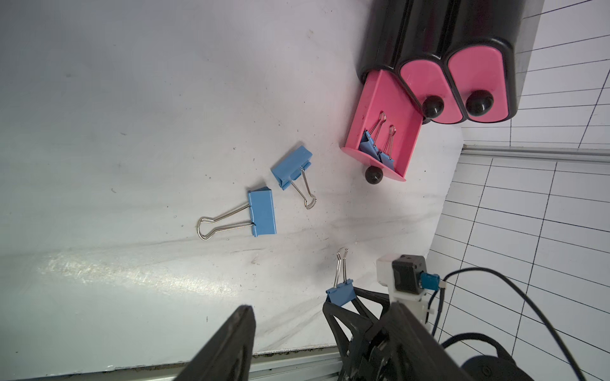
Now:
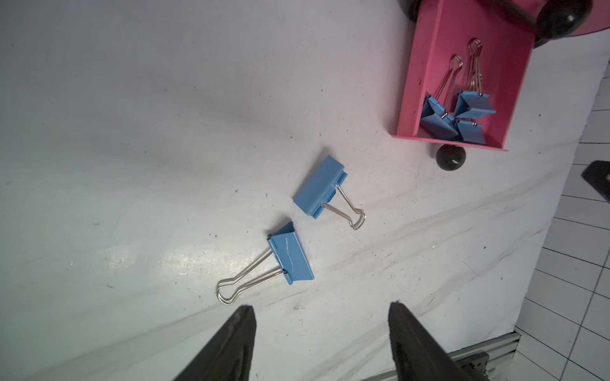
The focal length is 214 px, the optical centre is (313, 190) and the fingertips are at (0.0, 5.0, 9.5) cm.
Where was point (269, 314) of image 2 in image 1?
[231, 261]
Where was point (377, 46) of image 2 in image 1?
[340, 89]
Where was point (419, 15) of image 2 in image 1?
[366, 81]
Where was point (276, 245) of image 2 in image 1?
[253, 200]
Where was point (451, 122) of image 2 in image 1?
[376, 152]
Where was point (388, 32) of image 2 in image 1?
[348, 84]
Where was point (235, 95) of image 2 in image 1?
[250, 82]
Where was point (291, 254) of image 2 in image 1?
[262, 210]
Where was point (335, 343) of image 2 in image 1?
[275, 306]
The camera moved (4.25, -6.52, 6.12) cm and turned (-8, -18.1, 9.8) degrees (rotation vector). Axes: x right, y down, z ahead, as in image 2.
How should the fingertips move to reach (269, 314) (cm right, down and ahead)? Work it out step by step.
Same point in image 1: (231, 261)
Lens distortion: small
With the camera's turn undone = (231, 261) rotated by (8, 18.1, -9.8) degrees = (313, 232)
Parallax in y = 232 - 314 = -82 px
Pixels from centre = 232 - 190 = 42 px
Depth = (focal length · move down - pixels from centre · move ahead) / parallax = (214 · (-6.52) - 42 · 6.12) / (-82) = (-1395.28 - 257.04) / (-82) = -1652.32 / (-82) = 20.2 cm
Right of the camera ≈ -4.2 cm
Down from the camera ≈ 11.0 cm
Offset = (right, down, depth) - fingertips = (-4.2, 11.0, 20.2) - (0.0, 5.0, 9.5) = (-4.2, 6.0, 10.7) cm
Would closing now pinch that exact spot? no
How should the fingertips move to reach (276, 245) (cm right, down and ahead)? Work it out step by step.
Same point in image 1: (253, 200)
Lens distortion: small
With the camera's turn undone = (253, 200) rotated by (8, 18.1, -9.8) degrees = (322, 174)
Parallax in y = 174 - 245 = -71 px
Pixels from centre = 174 - 190 = -16 px
Depth = (focal length · move down - pixels from centre · move ahead) / parallax = (214 · (-6.52) - (-16) · 6.12) / (-71) = (-1395.28 - (-97.92)) / (-71) = -1297.36 / (-71) = 18.3 cm
Right of the camera ≈ -3.1 cm
Down from the camera ≈ 4.4 cm
Offset = (right, down, depth) - fingertips = (-3.1, 4.4, 18.3) - (0.0, 5.0, 9.5) = (-3.1, -0.6, 8.8) cm
Would closing now pinch that exact spot? no
